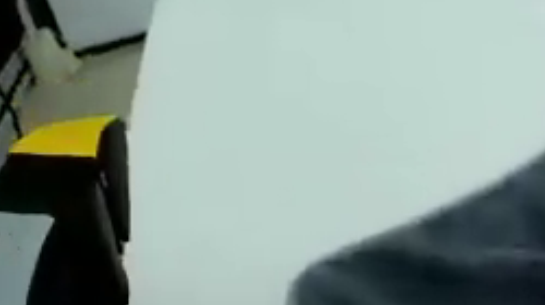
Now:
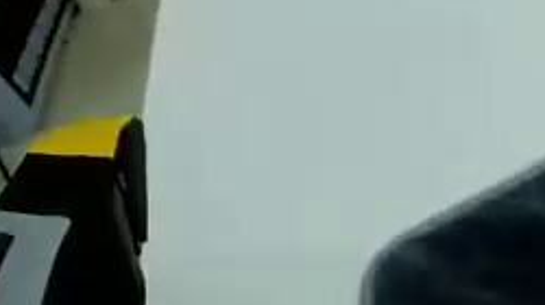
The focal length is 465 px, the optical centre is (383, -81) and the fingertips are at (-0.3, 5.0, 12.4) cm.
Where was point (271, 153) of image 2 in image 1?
[230, 202]
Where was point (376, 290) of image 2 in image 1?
[302, 304]
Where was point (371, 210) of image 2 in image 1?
[304, 244]
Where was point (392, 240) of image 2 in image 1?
[316, 261]
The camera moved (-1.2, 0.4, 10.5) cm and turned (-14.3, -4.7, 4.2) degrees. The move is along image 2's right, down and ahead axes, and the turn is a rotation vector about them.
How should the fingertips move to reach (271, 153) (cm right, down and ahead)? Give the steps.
Same point in image 1: (230, 202)
Lens distortion: too large to triangulate
Depth by eye ~ 25.1 cm
Right of the camera ~ -6.8 cm
Down from the camera ~ 14.3 cm
Offset = (right, down, depth) - fingertips = (-6.8, 14.3, 25.1) - (-0.3, 5.0, 12.4) = (-6.5, 9.3, 12.7) cm
Between the fingers? no
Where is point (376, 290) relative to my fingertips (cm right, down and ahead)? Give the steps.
Same point in image 1: (302, 304)
Lens distortion: too large to triangulate
Depth by eye ~ 16.3 cm
Right of the camera ~ -0.4 cm
Down from the camera ~ 17.1 cm
Offset = (right, down, depth) - fingertips = (-0.4, 17.1, 16.3) - (-0.3, 5.0, 12.4) = (-0.1, 12.1, 3.9) cm
Between the fingers? no
